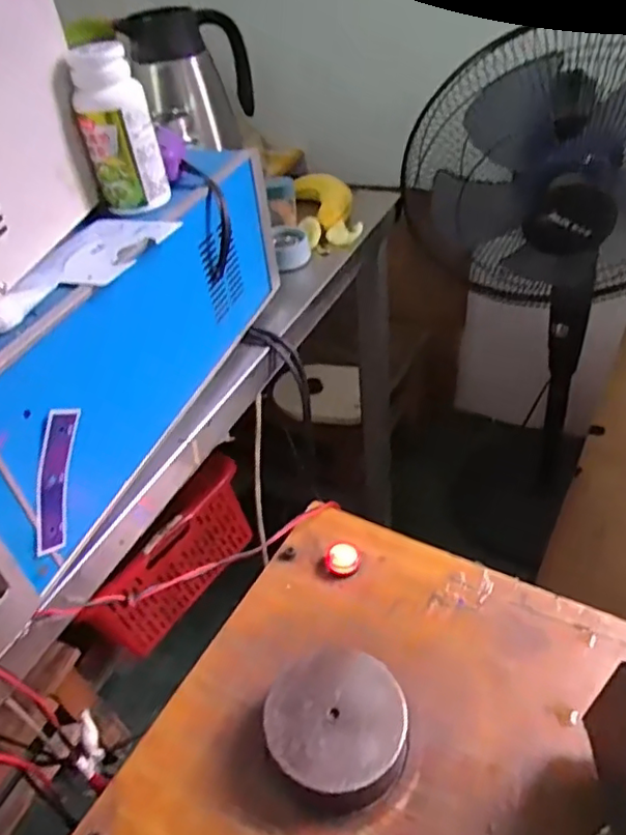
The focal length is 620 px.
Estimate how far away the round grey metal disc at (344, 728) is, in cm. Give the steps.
Opposite edges: (335, 647), (335, 809)
Real size ≈ 10.8 cm
Apparent size = 809 − 647 = 162 px
Distance = focal length × real size / apparent size = 620 × 10.8 / 162 = 41.3 cm
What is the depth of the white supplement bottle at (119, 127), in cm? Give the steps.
Opposite edges: (92, 42), (140, 213)
Real size ≈ 13.0 cm
Apparent size = √((140 − 92)² + (213 − 42)²) = 178 px
Distance = focal length × real size / apparent size = 620 × 13.0 / 178 = 45.3 cm
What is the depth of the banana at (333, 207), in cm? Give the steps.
Opposite edges: (315, 173), (315, 249)
Real size ≈ 9.6 cm
Apparent size = 249 − 173 = 76 px
Distance = focal length × real size / apparent size = 620 × 9.6 / 76 = 78.3 cm
